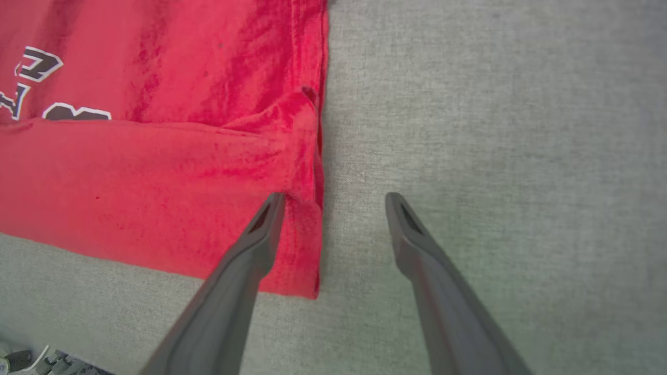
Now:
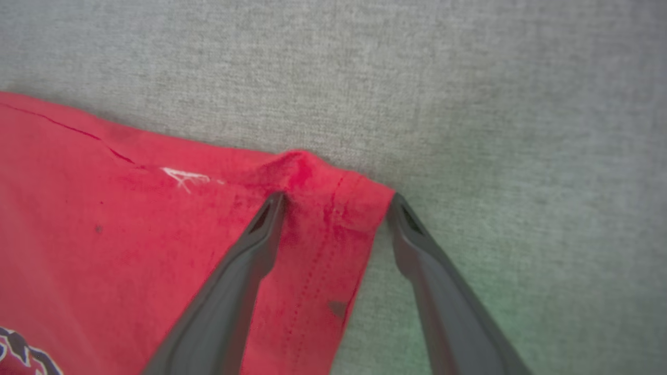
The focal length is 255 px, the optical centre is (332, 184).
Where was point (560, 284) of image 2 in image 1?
[526, 67]
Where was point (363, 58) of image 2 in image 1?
out of view
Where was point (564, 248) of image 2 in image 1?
[521, 42]
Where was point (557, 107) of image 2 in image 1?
out of view
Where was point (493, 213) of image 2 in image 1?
[465, 26]
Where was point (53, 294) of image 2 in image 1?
[103, 157]
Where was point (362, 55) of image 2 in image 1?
out of view
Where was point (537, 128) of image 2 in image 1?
out of view
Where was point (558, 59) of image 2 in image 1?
out of view
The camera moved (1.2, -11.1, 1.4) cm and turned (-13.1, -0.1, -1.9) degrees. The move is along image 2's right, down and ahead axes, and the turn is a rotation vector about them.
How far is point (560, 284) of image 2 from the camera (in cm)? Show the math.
Same point in image 1: (526, 67)
Lens distortion: too large to triangulate
Estimated depth: about 8.6 cm
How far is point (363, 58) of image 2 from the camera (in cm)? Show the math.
Same point in image 1: out of view, so can't triangulate
Estimated depth: about 9.3 cm
